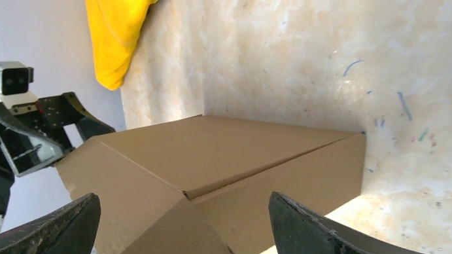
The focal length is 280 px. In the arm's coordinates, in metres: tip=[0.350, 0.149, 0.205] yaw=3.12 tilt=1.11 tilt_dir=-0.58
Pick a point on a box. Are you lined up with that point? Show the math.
Box: at (182, 176)
Going straight down, the gripper lands at: (377, 143)
Offset right in the picture ≈ -0.033 m
Offset up in the picture ≈ -0.005 m
Picture right, in the arm's axes = (cos(yaw), sin(yaw)) = (cos(3.12), sin(3.12)) = (-1.000, 0.022)
Picture up, in the arm's axes = (-sin(yaw), cos(yaw)) = (-0.022, -1.000)
Move = offset right · picture right + offset up · picture up = -0.033 · (-1.000, 0.022) + (-0.005) · (-0.022, -1.000) = (0.033, 0.004) m
New position = tip + move = (0.350, 0.149) + (0.033, 0.004) = (0.383, 0.153) m
Length of the move = √(0.033² + 0.004²) = 0.033 m
Lined up (within 0.02 m)? 0.033 ≥ 0.02, so no
